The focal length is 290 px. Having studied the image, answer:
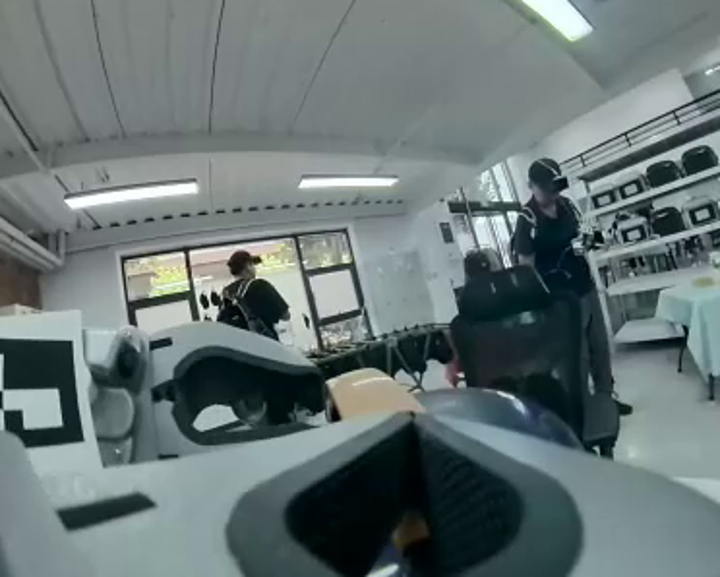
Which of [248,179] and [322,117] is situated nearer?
[322,117]

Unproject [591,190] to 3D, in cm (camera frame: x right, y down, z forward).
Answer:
(223.4, -96.4, 221.2)

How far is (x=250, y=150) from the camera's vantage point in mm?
2441

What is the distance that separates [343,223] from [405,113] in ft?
7.743

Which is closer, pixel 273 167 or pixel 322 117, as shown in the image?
pixel 322 117

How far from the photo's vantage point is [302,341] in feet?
14.846

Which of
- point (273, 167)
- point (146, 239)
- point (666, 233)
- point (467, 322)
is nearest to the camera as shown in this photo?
point (467, 322)

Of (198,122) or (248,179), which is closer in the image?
(198,122)

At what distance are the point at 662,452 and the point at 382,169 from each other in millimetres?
3927

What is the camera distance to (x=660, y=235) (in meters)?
1.712

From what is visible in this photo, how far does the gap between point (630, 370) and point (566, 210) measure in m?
1.646

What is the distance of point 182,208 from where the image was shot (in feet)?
11.487

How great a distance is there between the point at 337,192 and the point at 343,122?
1668mm

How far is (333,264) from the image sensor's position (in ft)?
15.596

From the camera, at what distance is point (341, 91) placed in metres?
2.123

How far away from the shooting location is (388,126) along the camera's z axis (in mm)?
2734

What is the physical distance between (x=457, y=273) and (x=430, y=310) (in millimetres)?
850

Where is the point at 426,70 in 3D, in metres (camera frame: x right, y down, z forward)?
(0.477, -1.766, 1.971)

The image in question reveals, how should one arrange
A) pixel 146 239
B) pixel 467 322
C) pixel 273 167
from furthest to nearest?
1. pixel 146 239
2. pixel 273 167
3. pixel 467 322

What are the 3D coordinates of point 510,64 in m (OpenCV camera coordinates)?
(1.222, -1.954, 1.909)

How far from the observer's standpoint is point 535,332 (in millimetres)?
895

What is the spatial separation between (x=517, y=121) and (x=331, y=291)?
11.852 feet

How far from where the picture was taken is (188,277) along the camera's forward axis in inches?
156.51
